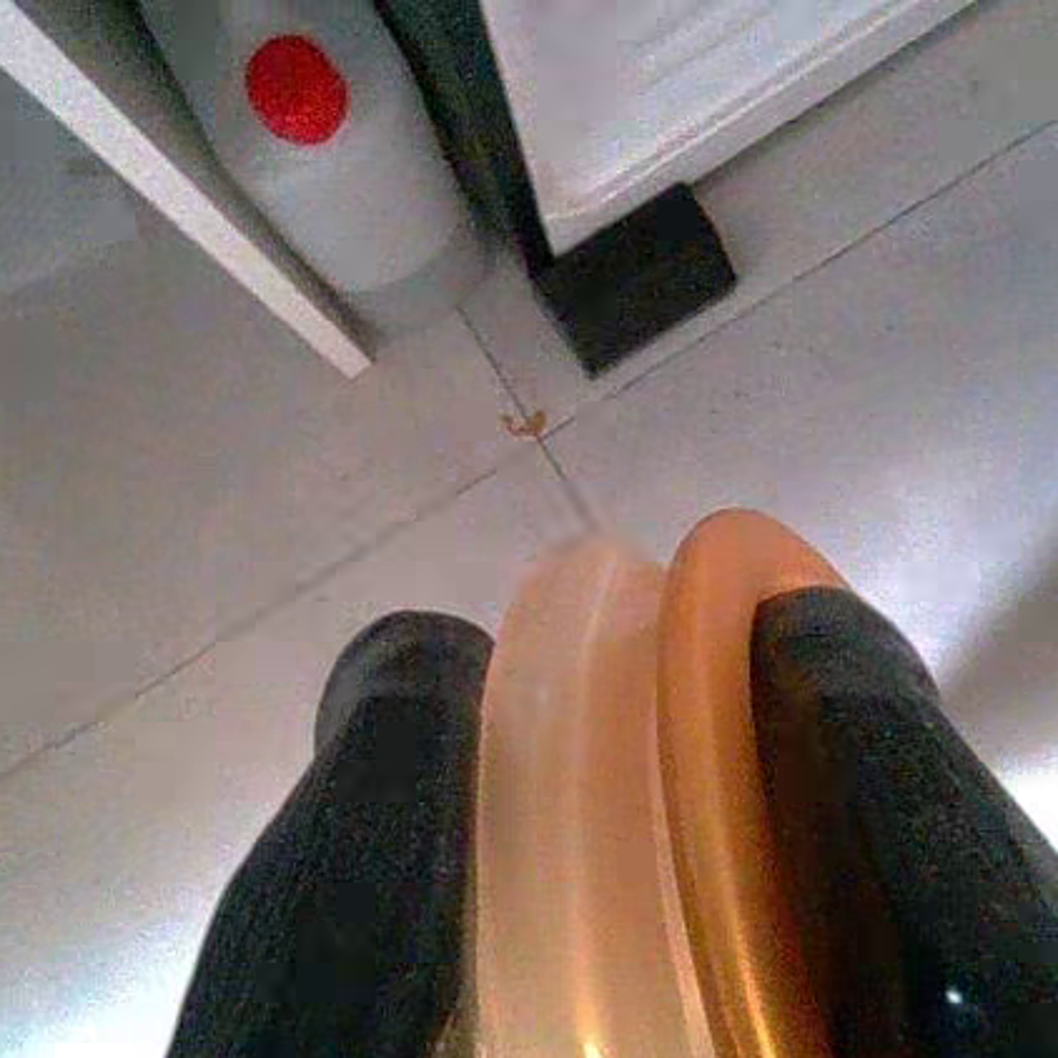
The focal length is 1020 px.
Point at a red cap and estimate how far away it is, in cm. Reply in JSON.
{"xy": [299, 99], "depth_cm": 43.3}
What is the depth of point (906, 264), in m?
0.645
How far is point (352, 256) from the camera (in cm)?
53.8
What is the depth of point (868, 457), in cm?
63.6
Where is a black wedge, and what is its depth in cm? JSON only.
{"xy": [633, 274], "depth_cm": 61.9}
